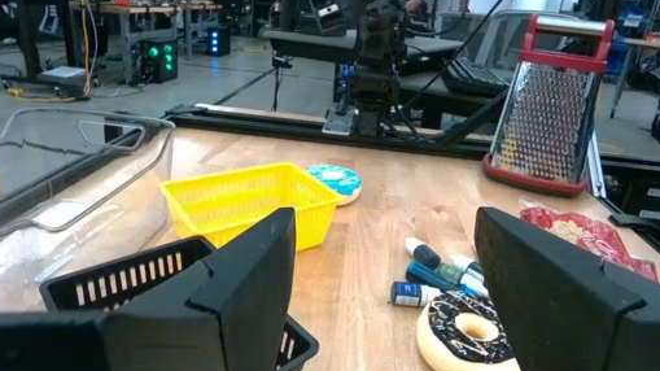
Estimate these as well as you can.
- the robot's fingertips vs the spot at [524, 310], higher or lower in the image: Higher
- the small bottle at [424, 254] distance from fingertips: 325 mm
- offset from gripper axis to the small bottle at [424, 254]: Right: 67 mm; down: 184 mm
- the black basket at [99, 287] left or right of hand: Left
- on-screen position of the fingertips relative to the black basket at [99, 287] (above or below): Above
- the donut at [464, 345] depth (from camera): 295 mm
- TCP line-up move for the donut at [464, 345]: Right: 73 mm; down: 176 mm
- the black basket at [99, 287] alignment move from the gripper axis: Left: 183 mm; down: 134 mm
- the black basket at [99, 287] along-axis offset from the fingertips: 143 mm
